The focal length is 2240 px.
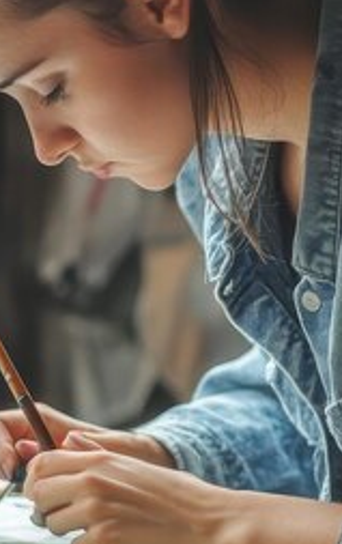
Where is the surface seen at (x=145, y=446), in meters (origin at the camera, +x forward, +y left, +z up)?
(1.86, 0.02, -0.14)

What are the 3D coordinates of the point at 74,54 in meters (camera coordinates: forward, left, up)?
(1.61, 0.07, 0.16)

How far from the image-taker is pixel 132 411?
409 centimetres

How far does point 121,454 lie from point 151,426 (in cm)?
16

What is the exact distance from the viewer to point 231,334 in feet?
12.9

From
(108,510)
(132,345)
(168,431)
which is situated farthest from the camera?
(132,345)

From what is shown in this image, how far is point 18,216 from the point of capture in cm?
419

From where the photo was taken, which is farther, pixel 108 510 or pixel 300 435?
pixel 300 435

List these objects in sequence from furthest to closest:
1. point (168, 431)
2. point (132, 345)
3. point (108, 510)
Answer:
point (132, 345)
point (168, 431)
point (108, 510)

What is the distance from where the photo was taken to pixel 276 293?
71.6 inches

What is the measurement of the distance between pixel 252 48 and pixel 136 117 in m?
0.10

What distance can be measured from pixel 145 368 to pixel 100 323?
13cm

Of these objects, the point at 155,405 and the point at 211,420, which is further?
the point at 155,405

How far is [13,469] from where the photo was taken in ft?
6.03

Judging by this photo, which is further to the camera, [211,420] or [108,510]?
[211,420]

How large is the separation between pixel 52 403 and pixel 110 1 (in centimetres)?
263

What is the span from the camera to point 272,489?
1.94 m

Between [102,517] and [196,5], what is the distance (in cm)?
38

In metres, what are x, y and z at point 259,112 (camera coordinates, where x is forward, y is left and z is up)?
(1.69, -0.07, 0.12)

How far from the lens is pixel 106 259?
4.07 m

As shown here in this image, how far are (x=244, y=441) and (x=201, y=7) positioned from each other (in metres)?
0.45

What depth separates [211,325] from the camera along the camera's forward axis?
3.95 meters

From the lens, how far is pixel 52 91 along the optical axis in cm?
164
